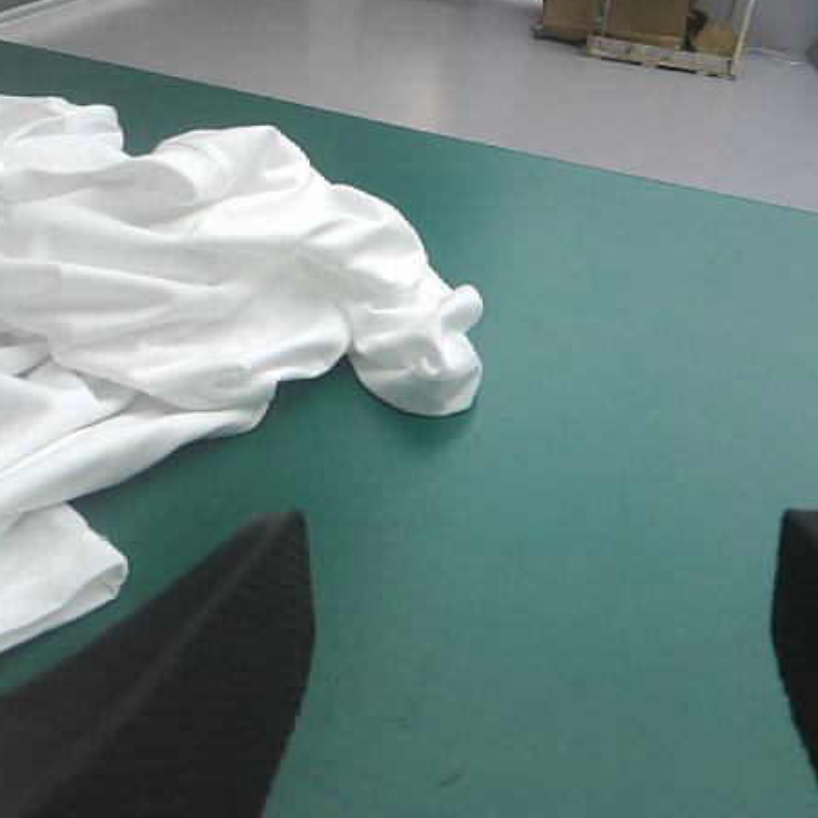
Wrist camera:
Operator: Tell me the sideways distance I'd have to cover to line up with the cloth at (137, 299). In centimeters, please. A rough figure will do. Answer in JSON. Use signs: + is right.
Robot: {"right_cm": -16}
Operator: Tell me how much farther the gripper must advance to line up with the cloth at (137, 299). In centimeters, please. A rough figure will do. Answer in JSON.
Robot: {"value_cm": 24}
